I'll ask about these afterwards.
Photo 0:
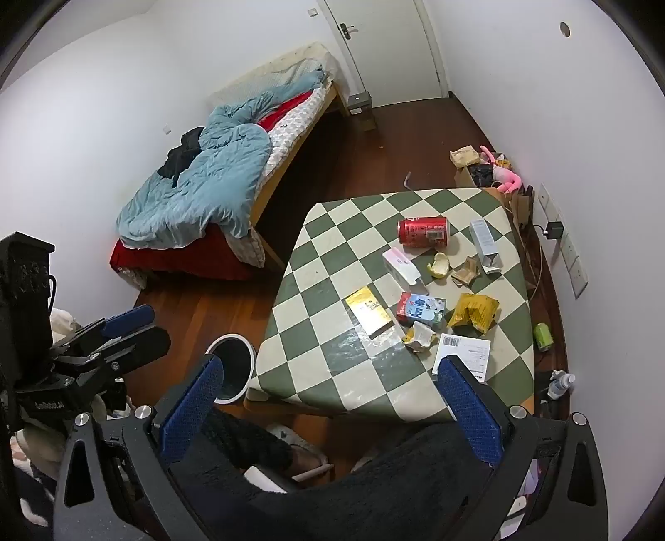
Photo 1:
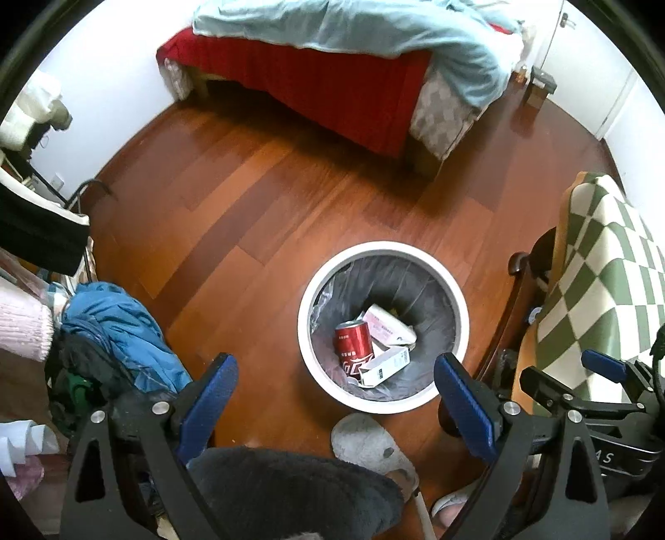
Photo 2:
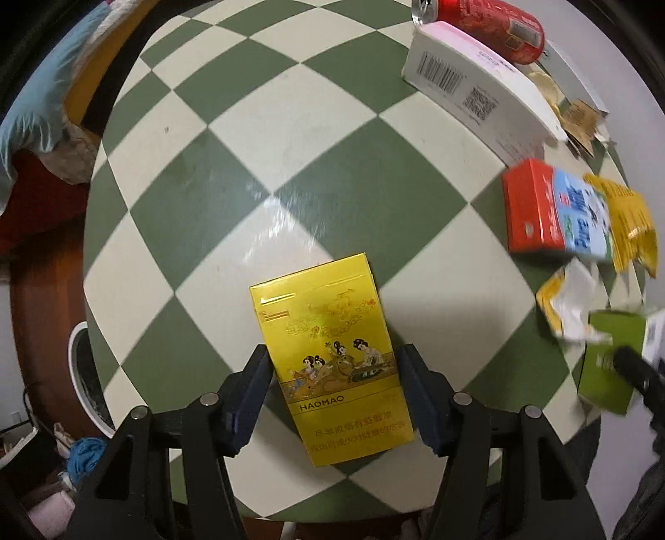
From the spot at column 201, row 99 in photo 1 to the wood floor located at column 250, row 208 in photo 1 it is 1.046m.
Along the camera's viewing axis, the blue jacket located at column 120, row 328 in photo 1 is 0.441m out.
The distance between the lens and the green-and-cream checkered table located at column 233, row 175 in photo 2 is 0.121m.
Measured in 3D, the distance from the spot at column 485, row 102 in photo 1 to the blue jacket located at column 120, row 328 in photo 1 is 0.988m.
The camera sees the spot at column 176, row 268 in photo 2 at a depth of 0.120m.
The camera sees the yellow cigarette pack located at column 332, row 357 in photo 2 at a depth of 0.111m.
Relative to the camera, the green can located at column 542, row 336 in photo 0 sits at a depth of 0.634m.
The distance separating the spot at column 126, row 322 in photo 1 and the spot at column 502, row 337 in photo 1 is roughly 0.914m.
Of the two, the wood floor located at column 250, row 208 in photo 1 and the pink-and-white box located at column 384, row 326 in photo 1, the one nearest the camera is the pink-and-white box.
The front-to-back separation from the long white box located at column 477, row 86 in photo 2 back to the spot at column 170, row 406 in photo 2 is 0.031m.
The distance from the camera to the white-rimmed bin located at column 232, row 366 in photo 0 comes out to 0.923m.
